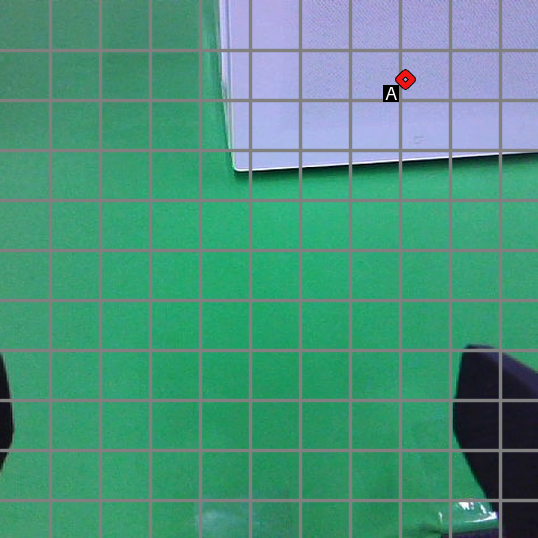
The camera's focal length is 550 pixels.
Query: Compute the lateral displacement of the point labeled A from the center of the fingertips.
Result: Right by 14.7 centimetres
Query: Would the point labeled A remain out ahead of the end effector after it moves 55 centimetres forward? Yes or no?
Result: No
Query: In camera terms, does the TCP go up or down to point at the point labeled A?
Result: Up
